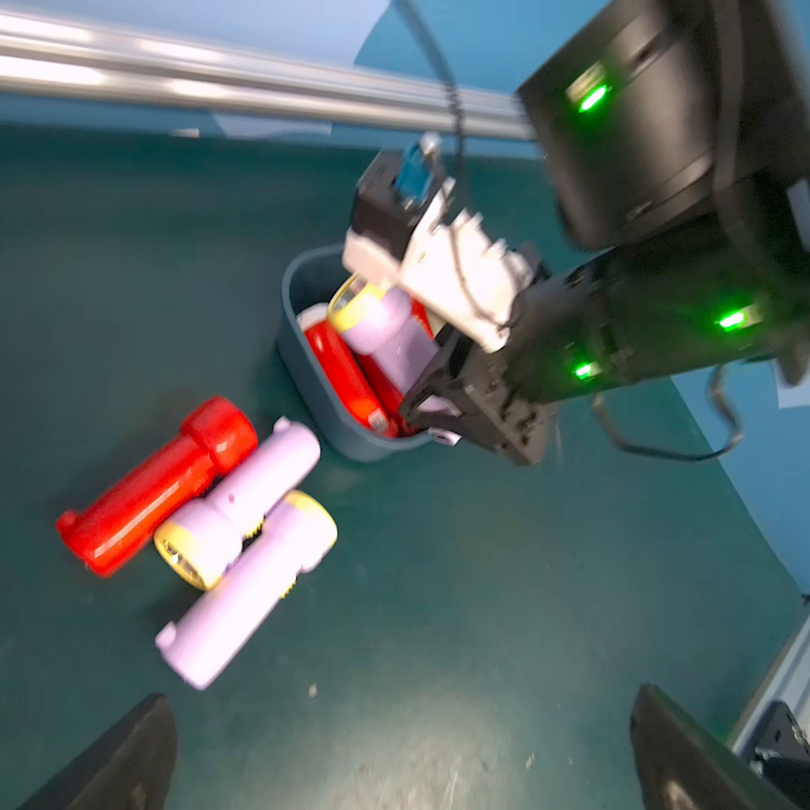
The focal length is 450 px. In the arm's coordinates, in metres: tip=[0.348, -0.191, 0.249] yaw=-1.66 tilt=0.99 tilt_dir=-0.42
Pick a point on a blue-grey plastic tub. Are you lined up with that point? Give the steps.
Blue-grey plastic tub: at (302, 369)
Going straight down, the gripper lands at: (237, 662)
Error right in the image ≈ 0.015 m
Error up in the image ≈ 0.190 m
Image right, in the arm's axes = (cos(yaw), sin(yaw)) = (cos(-1.66), sin(-1.66)) = (-0.089, -0.996)
Image up, in the arm's axes = (-sin(yaw), cos(yaw)) = (0.996, -0.089)
Move = error right × image right + error up × image up = 0.015 × (-0.089, -0.996) + 0.190 × (0.996, -0.089) = (0.188, -0.032) m
Target = tip + move = (0.348, -0.191) + (0.188, -0.032) = (0.536, -0.223) m
Distance to move = √(0.188² + (-0.032)²) = 0.191 m
Lined up (within 0.02 m)? 0.191 ≥ 0.02, so no
